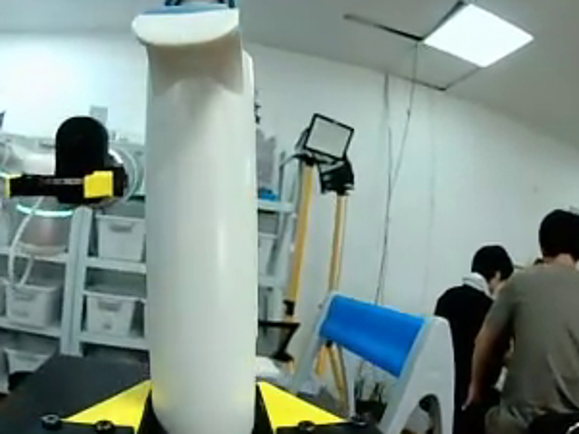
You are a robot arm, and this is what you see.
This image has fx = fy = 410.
distance from camera to pixel (372, 317) (meters): 0.50
measured distance pixel (308, 185) to pixel (447, 6) (meters): 1.44
pixel (308, 185)-to-pixel (131, 129) depth gap (meters): 0.35
3D dist pixel (526, 143) to pixel (89, 327) (meters): 4.09
camera depth of pixel (447, 6) (meters): 2.14
camera depth of pixel (89, 327) (meters): 1.95
